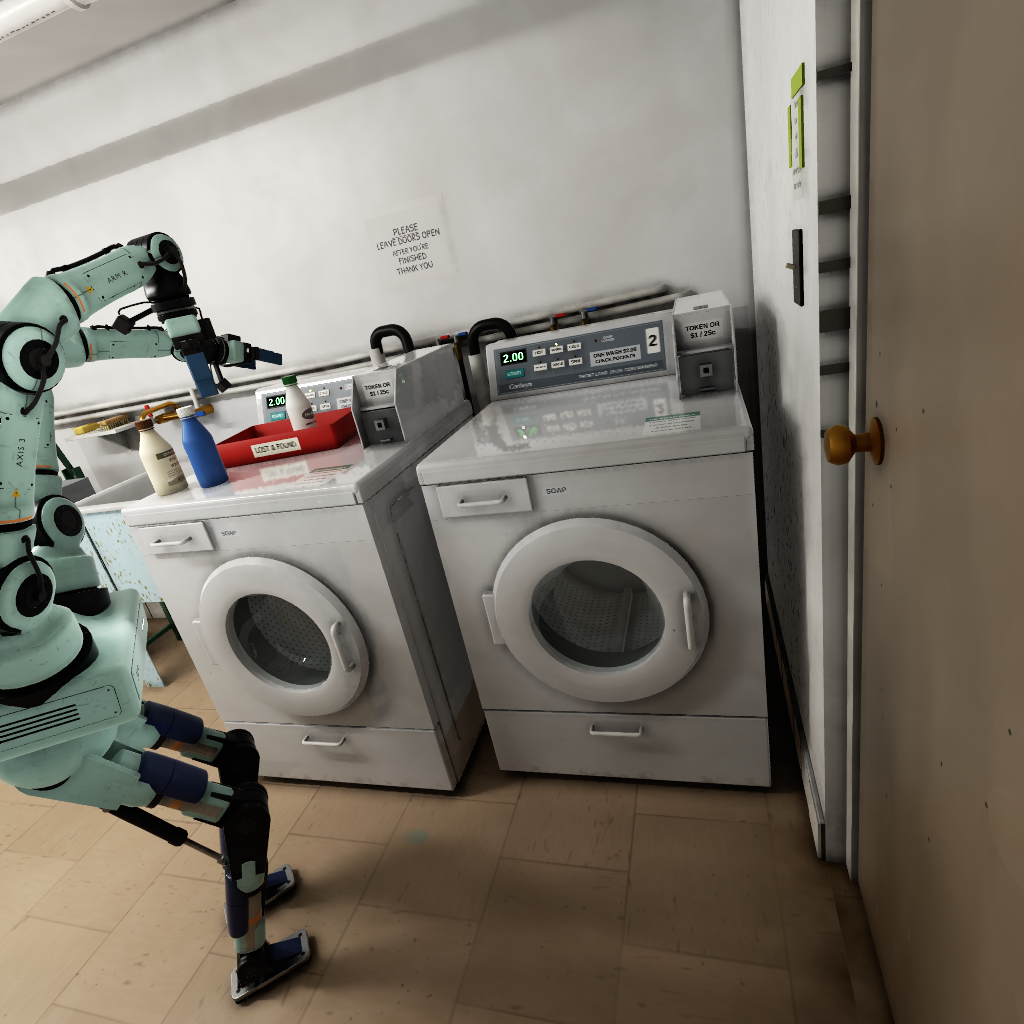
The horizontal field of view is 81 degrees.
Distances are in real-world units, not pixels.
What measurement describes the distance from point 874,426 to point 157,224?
2.462m

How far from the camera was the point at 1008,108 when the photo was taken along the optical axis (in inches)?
16.17

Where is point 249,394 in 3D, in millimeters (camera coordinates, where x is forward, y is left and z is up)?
(2393, 1052, 471)

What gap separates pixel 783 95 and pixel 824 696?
41.10 inches

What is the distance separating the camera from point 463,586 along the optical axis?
4.615 feet

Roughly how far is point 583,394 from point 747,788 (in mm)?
1079

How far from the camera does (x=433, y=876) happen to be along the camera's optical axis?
141.0 centimetres

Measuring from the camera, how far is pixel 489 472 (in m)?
1.261

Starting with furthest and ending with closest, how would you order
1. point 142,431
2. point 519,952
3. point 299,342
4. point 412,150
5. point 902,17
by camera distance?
1. point 299,342
2. point 412,150
3. point 142,431
4. point 519,952
5. point 902,17

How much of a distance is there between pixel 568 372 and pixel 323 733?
1.217m

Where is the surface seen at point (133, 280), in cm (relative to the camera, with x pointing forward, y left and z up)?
(93.6, 59.3, 36.3)

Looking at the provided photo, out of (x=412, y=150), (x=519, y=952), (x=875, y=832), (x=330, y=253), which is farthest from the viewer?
(x=330, y=253)

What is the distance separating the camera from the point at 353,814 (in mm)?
1632

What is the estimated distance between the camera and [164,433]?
259.0 cm

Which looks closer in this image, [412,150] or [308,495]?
[308,495]

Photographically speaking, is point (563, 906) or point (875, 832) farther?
point (563, 906)

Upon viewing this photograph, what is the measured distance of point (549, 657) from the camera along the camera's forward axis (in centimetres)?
138.3

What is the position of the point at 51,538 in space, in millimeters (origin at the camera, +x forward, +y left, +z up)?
(1088, 839, -48)

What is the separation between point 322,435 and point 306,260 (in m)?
0.866

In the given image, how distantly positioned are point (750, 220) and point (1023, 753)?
1.626 m

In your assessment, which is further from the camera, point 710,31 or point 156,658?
point 156,658

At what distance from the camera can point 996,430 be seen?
466 millimetres

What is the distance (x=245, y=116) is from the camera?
1.955 m
